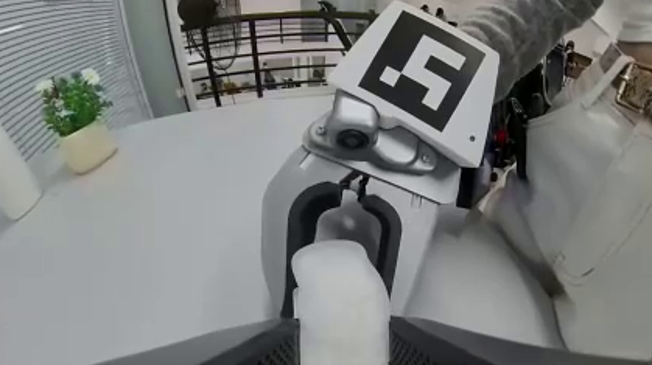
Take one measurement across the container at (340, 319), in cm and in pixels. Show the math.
Real size ≈ 4.2 cm
Edge pixels: (299, 318), (388, 308)
Size in pixels = sqrt((388 - 299)^2 + (318 - 308)^2) = 90 px
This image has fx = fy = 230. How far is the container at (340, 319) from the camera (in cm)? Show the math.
Depth = focal length * real size / size in pixels = 230 * 4.2 / 90 = 10.7 cm
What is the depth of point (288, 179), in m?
0.143
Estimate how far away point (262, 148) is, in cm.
36.4
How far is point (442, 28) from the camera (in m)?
0.106
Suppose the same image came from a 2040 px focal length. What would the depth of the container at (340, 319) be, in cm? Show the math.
Depth = focal length * real size / size in pixels = 2040 * 4.2 / 90 = 95.2 cm
